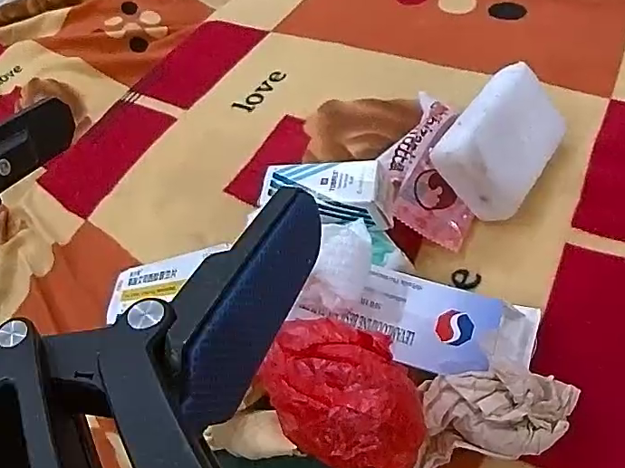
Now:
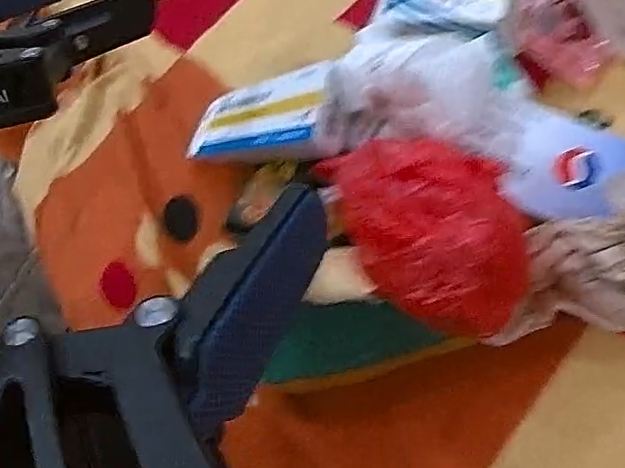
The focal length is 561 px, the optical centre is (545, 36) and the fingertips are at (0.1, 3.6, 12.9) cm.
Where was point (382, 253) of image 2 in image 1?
[299, 422]
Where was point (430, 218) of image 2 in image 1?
[334, 390]
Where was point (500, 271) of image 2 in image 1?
[399, 429]
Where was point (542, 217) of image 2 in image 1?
[431, 373]
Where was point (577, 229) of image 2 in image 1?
[460, 382]
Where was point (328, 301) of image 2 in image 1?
[261, 457]
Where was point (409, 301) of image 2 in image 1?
[329, 458]
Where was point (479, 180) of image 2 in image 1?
[372, 354]
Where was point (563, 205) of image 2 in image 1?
[448, 360]
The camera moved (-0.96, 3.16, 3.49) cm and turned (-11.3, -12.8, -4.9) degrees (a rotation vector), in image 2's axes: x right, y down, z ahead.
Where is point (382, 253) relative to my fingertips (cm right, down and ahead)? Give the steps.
Match in image 1: (299, 422)
Lens distortion: too large to triangulate
Depth ≈ 15.2 cm
Right of the camera ≈ -4.8 cm
Down from the camera ≈ 6.4 cm
From the fingertips = (right, down, depth) - fingertips = (-4.8, 6.4, 15.2) - (0.1, 3.6, 12.9) = (-4.9, 2.8, 2.3) cm
Between the fingers? no
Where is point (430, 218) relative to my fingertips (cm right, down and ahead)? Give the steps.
Match in image 1: (334, 390)
Lens distortion: too large to triangulate
Depth ≈ 15.9 cm
Right of the camera ≈ -3.4 cm
Down from the camera ≈ 5.4 cm
From the fingertips = (right, down, depth) - fingertips = (-3.4, 5.4, 15.9) - (0.1, 3.6, 12.9) = (-3.5, 1.8, 3.0) cm
Between the fingers? no
